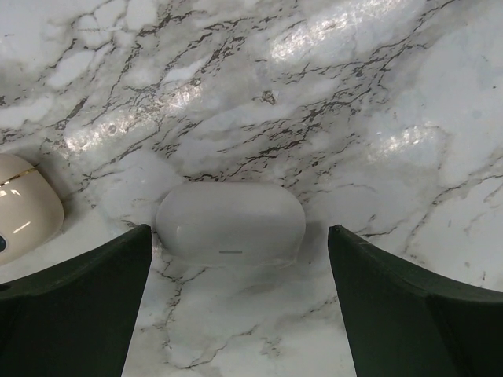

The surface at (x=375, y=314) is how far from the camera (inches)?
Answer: ~3.7 inches.
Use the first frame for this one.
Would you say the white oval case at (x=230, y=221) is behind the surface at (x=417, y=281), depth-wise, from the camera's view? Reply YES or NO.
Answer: YES.
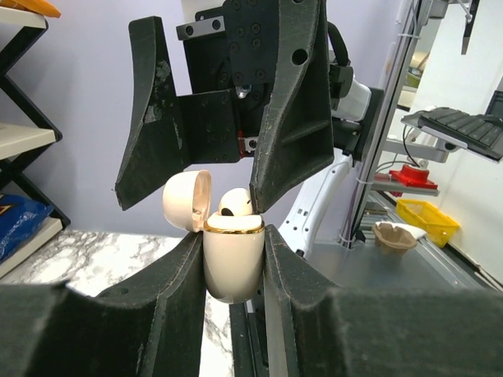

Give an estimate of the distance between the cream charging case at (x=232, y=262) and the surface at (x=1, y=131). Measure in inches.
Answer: ~26.4 inches.
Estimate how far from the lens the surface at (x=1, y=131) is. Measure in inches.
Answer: ~22.8 inches.
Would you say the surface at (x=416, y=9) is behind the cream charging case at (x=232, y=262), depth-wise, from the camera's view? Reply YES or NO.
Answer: YES.
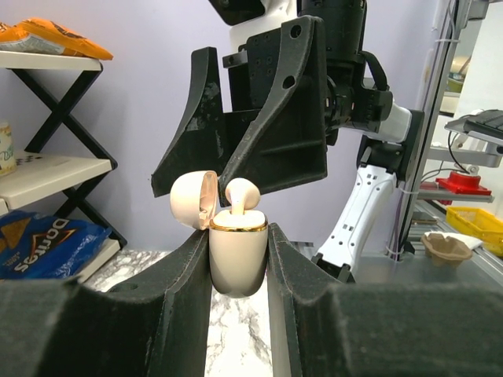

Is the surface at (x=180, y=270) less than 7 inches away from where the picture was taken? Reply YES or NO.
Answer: YES.
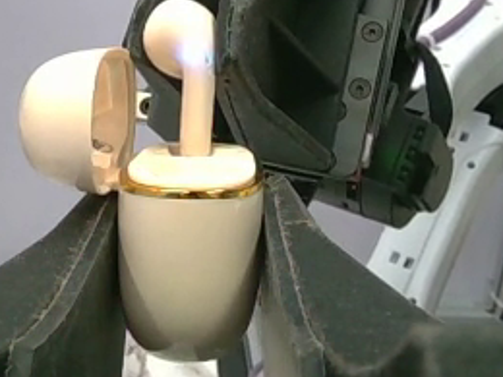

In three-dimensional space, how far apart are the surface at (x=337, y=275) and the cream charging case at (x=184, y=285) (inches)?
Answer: ~0.7 inches.
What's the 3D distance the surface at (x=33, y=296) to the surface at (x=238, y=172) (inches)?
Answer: ~1.7 inches.
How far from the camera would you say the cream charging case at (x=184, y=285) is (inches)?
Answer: ~3.7 inches.
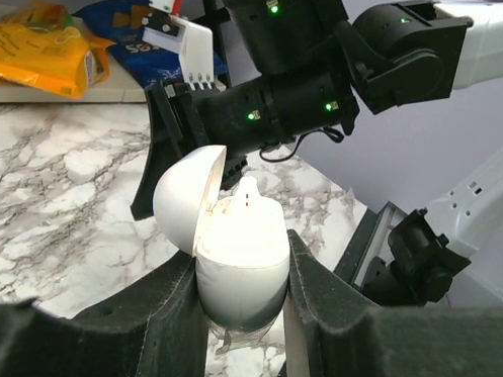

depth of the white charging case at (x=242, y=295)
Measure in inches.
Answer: ~3.6 inches.
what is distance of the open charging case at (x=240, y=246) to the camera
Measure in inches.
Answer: ~3.8 inches.
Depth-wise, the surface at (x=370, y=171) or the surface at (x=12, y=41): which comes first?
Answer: The surface at (x=12, y=41).
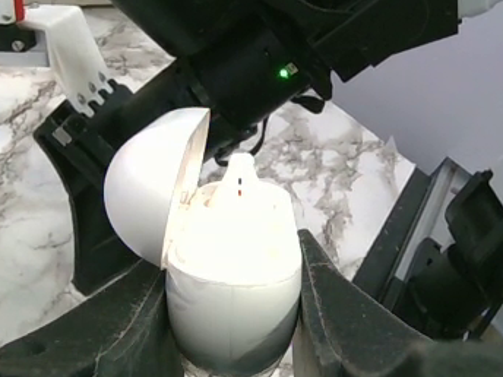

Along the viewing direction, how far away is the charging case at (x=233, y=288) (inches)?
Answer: ~3.6 inches.
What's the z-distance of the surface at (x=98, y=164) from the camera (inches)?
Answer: ~12.1 inches.
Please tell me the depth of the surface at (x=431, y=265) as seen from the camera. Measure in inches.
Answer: ~20.9 inches.
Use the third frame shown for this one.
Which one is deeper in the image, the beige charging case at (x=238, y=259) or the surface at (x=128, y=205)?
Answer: The surface at (x=128, y=205).
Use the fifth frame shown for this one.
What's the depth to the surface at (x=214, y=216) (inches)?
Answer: ~4.4 inches.
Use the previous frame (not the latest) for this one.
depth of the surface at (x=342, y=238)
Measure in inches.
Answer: ~25.1 inches.
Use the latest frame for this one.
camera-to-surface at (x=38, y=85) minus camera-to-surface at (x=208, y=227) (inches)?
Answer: ~16.0 inches.
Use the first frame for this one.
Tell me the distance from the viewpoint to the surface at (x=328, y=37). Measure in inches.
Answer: ~5.2 inches.
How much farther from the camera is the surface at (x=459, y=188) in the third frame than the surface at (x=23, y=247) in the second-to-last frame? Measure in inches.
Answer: 32.3 inches.
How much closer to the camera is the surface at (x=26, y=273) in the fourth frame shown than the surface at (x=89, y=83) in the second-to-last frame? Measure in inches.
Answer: 17.0 inches.
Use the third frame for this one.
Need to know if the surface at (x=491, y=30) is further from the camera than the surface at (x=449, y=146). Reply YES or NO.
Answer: YES.
